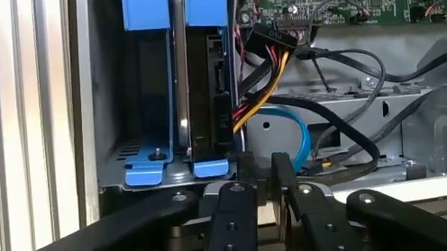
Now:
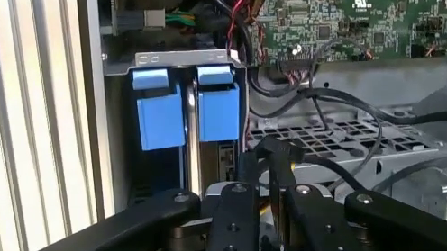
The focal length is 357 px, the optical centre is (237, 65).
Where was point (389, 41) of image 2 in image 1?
[386, 5]
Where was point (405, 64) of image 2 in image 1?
[405, 31]
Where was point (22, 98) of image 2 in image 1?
[15, 62]
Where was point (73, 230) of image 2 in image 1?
[60, 211]
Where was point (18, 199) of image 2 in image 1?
[3, 172]
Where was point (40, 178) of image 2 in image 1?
[27, 149]
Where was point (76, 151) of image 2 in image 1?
[66, 120]
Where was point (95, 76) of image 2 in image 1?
out of view
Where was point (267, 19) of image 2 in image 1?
out of view
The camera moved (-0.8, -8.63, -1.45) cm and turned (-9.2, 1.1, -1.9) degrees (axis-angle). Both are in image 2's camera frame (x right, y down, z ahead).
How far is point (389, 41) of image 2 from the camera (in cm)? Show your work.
Match in image 1: (386, 5)
Lens distortion: small
Without the rotation = (386, 5) rotated by (9.2, -1.1, 1.9) degrees = (387, -50)
Shift in y = -50 - 41 = -91 px
Pixels from centre = -50 - 65 = -115 px
Depth = (focal length * move down - pixels from centre * move ahead) / shift = (357 * (-8.63) - (-115) * (-1.45)) / (-91) = (-3080.91 - 166.75) / (-91) = -3247.66 / (-91) = 35.7 cm
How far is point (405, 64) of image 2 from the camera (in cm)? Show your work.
Match in image 1: (405, 31)
Lens distortion: small
Without the rotation = (405, 31) rotated by (9.2, -1.1, 1.9) degrees = (403, -22)
Shift in y = -22 - 64 = -86 px
Pixels from centre = -22 - 65 = -87 px
Depth = (focal length * move down - pixels from centre * move ahead) / shift = (357 * (-8.63) - (-87) * (-1.45)) / (-86) = (-3080.91 - 126.15) / (-86) = -3207.06 / (-86) = 37.3 cm
